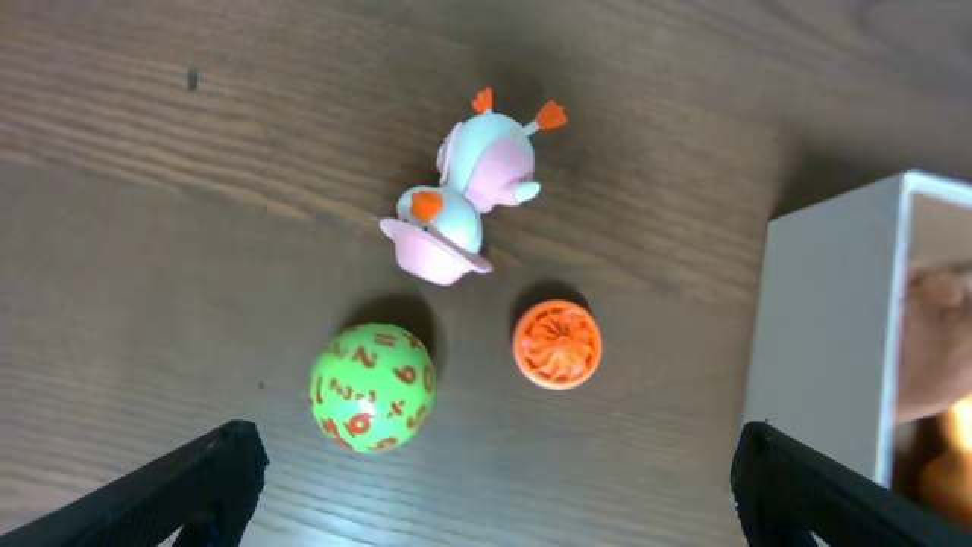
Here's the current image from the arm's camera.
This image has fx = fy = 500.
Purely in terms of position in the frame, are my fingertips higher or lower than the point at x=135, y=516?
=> Higher.
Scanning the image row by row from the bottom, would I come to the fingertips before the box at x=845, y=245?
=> Yes.
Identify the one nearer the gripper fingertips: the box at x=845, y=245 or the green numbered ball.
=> The green numbered ball.
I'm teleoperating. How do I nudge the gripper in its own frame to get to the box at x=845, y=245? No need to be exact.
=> Right: 0.19 metres, down: 0.03 metres and forward: 0.17 metres.
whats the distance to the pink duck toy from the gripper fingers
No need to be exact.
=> 0.20 metres.
